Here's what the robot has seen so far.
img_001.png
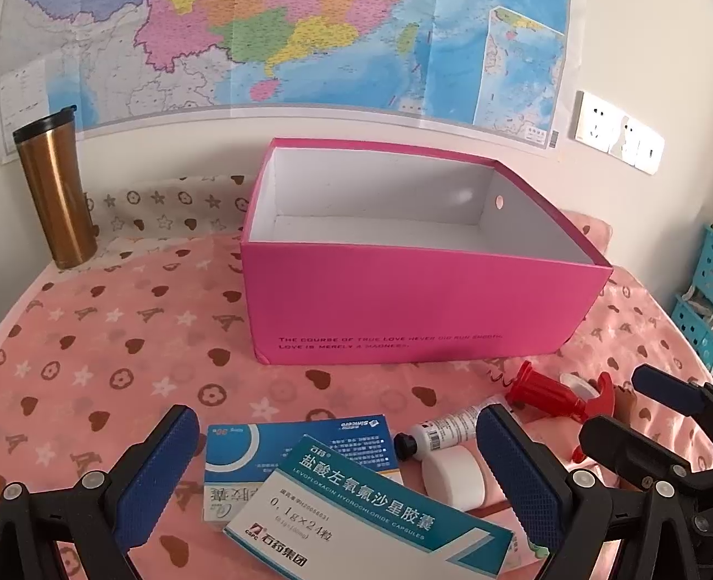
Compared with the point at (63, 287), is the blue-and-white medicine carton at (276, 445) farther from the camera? No.
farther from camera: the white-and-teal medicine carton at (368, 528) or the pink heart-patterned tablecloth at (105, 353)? The pink heart-patterned tablecloth.
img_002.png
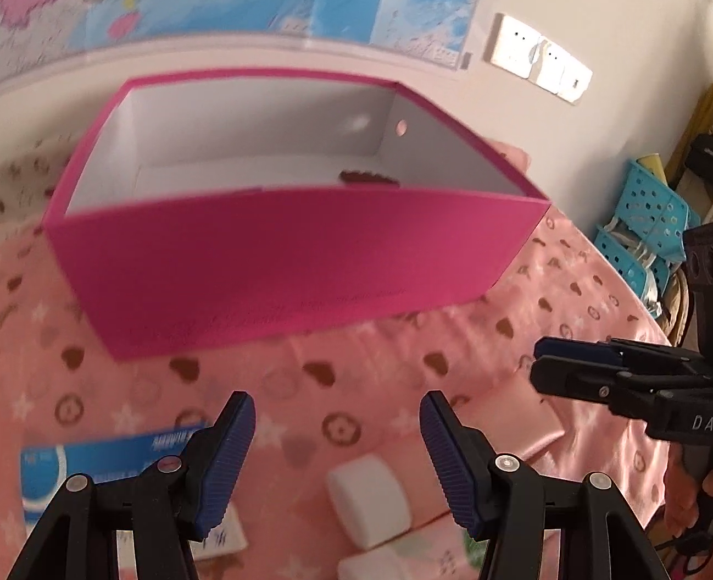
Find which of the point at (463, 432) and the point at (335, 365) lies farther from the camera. The point at (335, 365).
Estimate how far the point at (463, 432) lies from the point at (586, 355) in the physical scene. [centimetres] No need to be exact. ~13 cm.
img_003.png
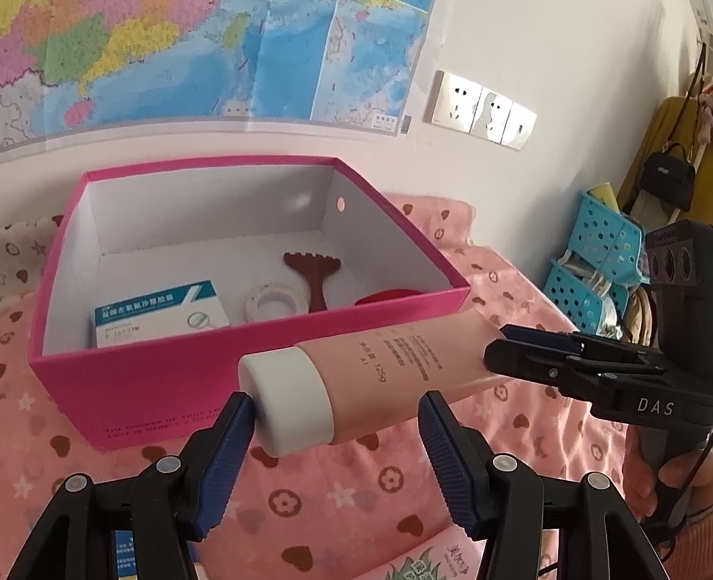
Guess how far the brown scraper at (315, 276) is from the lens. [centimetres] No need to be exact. ~36 cm.
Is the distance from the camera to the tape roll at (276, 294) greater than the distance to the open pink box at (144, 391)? Yes.
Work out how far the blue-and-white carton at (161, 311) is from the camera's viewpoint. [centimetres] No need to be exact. ~25 cm.
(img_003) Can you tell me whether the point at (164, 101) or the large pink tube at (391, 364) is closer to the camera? The large pink tube at (391, 364).
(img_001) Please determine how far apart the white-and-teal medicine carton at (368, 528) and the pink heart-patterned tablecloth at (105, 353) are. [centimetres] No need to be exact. ~25 cm.
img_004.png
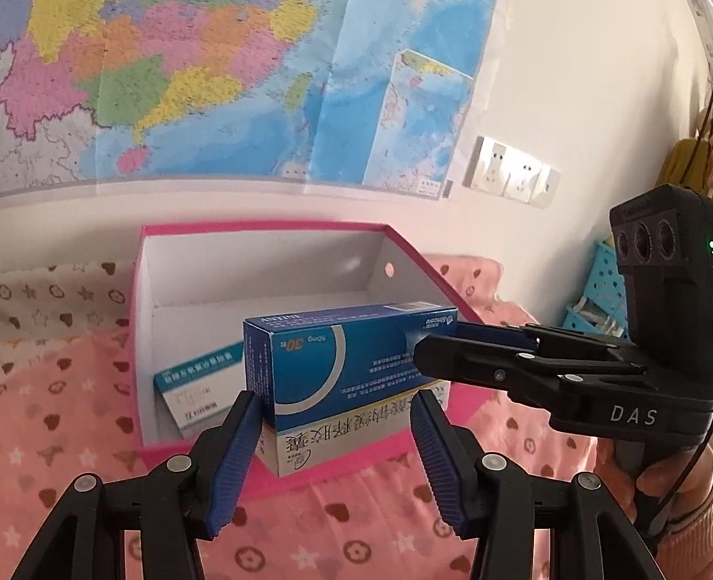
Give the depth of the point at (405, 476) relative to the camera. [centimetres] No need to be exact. ~27 cm.
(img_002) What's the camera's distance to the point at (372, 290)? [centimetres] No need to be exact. ~20 cm.
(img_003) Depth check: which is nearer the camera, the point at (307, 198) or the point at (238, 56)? The point at (238, 56).
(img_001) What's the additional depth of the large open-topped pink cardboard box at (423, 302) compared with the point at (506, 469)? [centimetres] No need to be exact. ~14 cm.
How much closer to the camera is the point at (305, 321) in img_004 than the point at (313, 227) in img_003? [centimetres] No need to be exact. 32 cm.
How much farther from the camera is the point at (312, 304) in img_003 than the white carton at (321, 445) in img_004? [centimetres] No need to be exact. 21 cm.
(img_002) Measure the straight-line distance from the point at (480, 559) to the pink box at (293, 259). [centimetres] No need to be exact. ~17 cm.
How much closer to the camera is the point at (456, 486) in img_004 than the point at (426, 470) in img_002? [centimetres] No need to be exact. 7 cm.
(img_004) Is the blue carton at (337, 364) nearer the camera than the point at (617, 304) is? Yes.
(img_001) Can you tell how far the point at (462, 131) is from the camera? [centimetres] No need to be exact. ~41 cm.
